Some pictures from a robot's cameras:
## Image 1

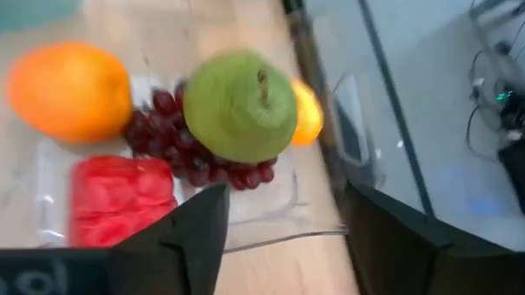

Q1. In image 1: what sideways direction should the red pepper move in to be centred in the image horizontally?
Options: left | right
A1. right

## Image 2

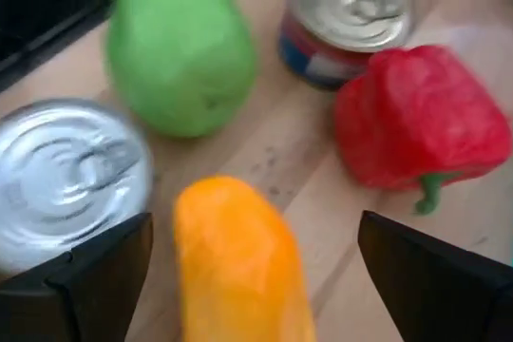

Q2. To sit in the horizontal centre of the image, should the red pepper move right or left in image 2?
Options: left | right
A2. left

